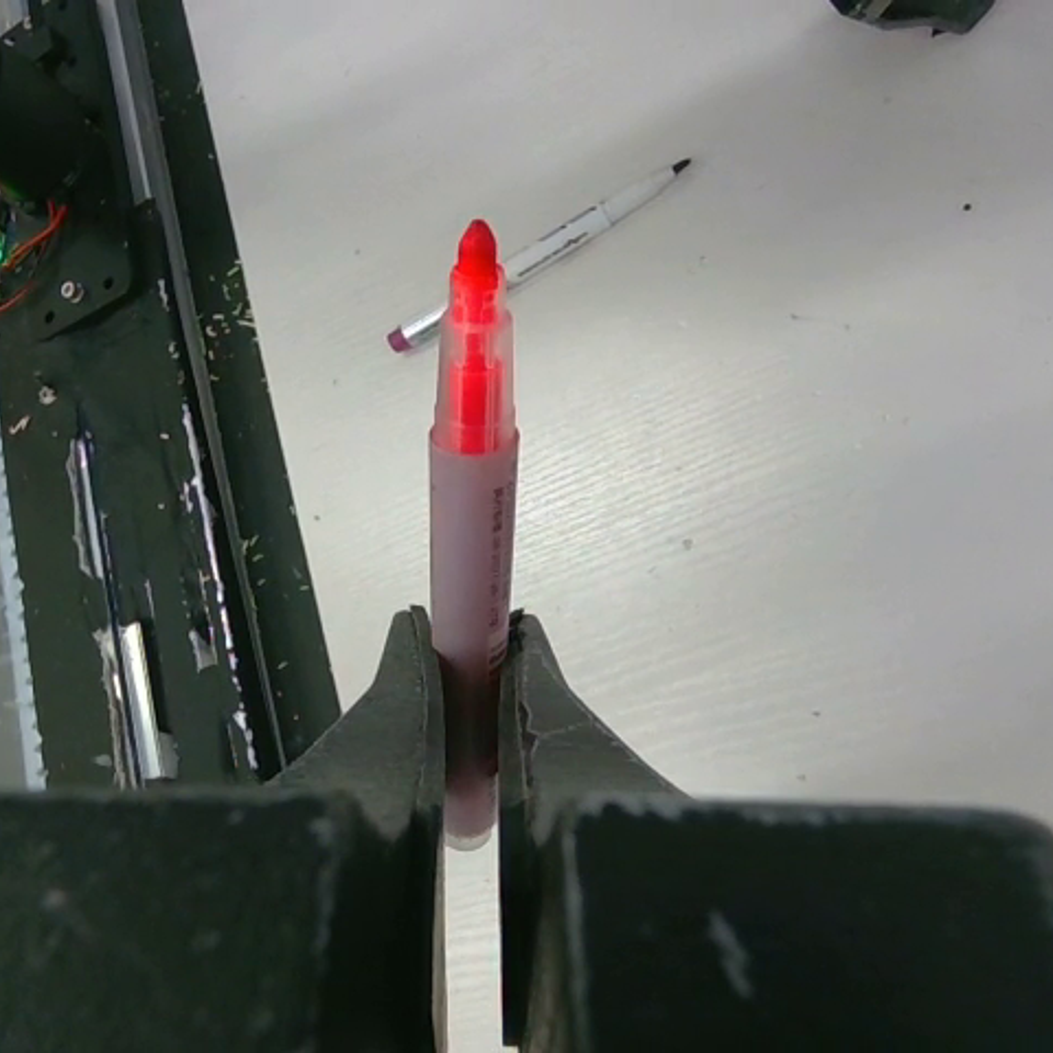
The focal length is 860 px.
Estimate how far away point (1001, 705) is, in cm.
25.7
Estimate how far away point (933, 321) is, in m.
0.281
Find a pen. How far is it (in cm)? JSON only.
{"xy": [477, 428], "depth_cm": 9.7}
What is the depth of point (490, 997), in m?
0.303
